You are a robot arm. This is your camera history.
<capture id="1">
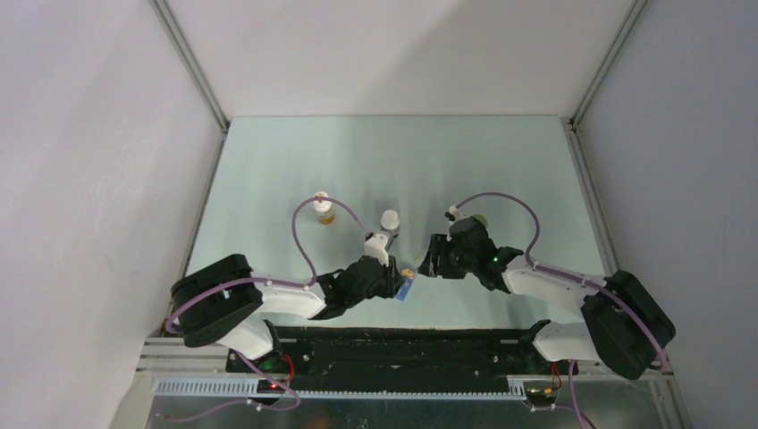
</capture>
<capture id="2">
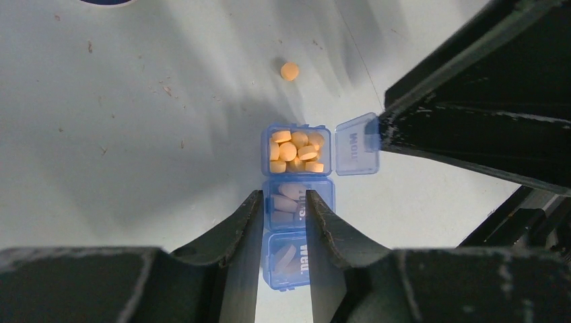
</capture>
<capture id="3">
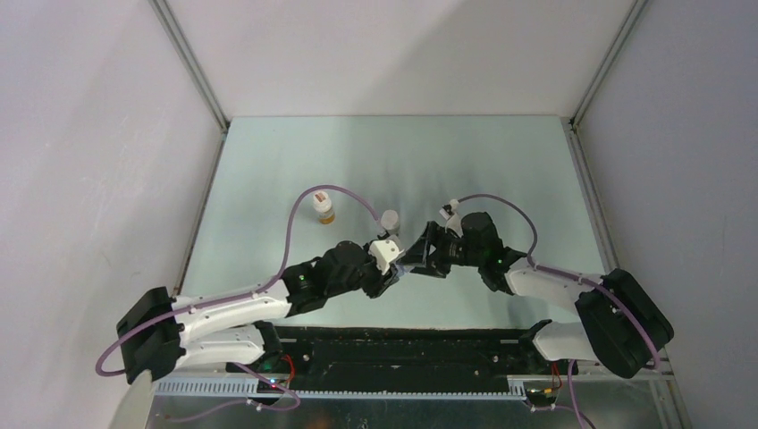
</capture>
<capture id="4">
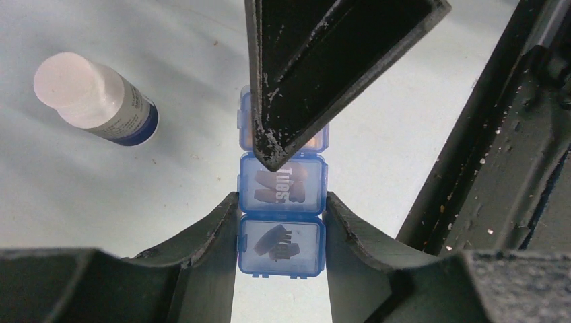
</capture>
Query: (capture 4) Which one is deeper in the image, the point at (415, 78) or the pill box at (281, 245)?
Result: the point at (415, 78)
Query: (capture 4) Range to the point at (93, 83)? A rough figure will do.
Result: about 7 inches
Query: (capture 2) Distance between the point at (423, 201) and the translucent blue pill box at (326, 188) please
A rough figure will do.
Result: about 4 inches
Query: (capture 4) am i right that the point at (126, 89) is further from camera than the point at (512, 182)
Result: nope
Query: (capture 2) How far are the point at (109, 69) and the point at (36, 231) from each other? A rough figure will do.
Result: about 3 inches
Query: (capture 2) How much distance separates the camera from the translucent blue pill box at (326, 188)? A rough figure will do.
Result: about 6 inches
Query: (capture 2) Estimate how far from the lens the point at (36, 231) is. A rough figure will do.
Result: about 5 inches
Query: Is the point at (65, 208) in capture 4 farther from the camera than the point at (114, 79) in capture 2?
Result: yep
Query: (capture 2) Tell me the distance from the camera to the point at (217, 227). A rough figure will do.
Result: about 4 inches
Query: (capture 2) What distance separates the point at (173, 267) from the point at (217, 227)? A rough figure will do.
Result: about 2 inches
